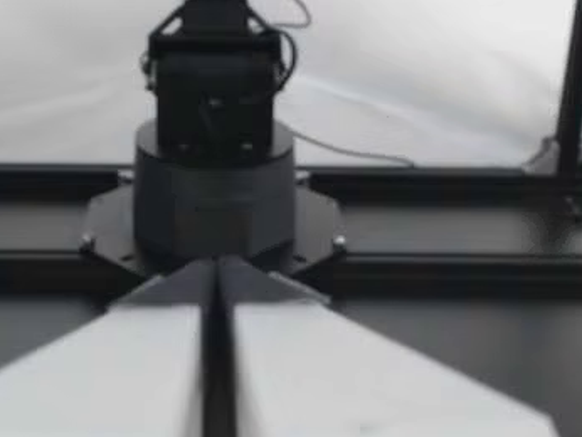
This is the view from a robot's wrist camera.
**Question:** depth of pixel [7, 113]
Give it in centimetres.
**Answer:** The depth is 96.3 centimetres.

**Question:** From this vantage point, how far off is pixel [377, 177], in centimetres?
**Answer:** The camera is 94.3 centimetres from pixel [377, 177].

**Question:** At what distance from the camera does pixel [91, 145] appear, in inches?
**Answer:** Depth: 38.7 inches.

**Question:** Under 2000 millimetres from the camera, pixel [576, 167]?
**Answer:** Yes.

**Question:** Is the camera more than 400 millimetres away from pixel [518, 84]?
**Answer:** Yes.

